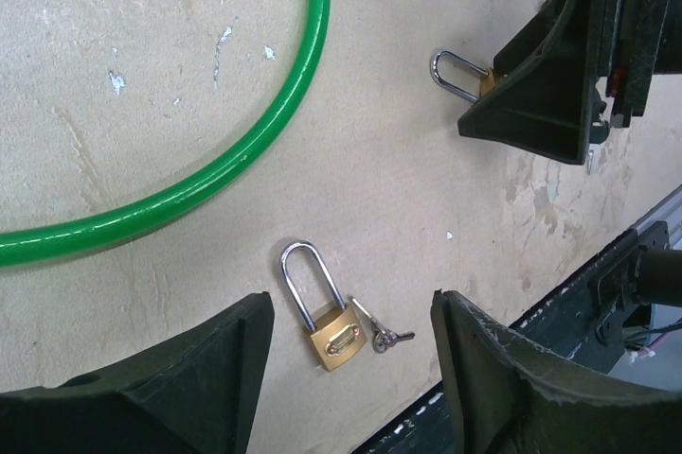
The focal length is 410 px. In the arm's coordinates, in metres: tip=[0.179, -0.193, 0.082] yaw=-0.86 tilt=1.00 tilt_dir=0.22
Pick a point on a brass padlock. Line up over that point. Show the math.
Brass padlock: at (338, 338)
Spot straight below the gripper: (271, 279)
Error right in the picture ≈ 0.034 m
Error up in the picture ≈ -0.033 m
Picture right, in the arm's axes = (cos(yaw), sin(yaw)) = (cos(-0.86), sin(-0.86)) = (0.652, -0.758)
Picture up, in the arm's axes = (-sin(yaw), cos(yaw)) = (0.758, 0.652)
Move = error right · picture right + error up · picture up = 0.034 · (0.652, -0.758) + (-0.033) · (0.758, 0.652) = (-0.003, -0.047) m
Goal = tip + move = (0.179, -0.193) + (-0.003, -0.047) = (0.176, -0.240) m
Length of the move = √((-0.003)² + (-0.047)²) = 0.047 m
Lined up before the move (within 0.02 m)? 0.047 ≥ 0.02, so no
